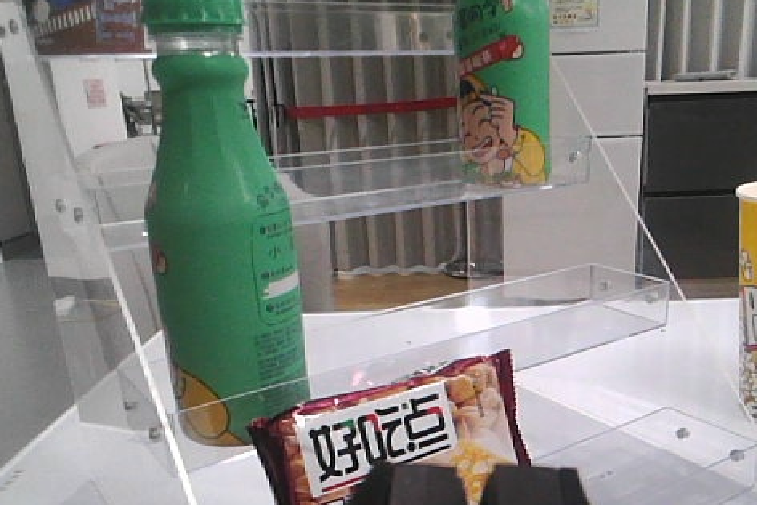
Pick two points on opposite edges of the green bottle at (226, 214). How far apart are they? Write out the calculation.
True span: about 6.3 cm
Edges: (146, 226), (287, 206)
Apparent span = sqrt((287 - 146)^2 + (226 - 206)^2) = 142 px
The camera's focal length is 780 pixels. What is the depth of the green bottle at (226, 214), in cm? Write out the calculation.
Depth = focal length * true span / apparent span = 780 * 6.3 / 142 = 34.6 cm
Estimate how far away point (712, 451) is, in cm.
57.8
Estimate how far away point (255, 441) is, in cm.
34.9
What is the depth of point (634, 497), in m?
0.518
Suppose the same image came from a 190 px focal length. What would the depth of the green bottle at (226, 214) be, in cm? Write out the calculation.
Depth = focal length * true span / apparent span = 190 * 6.3 / 142 = 8.4 cm
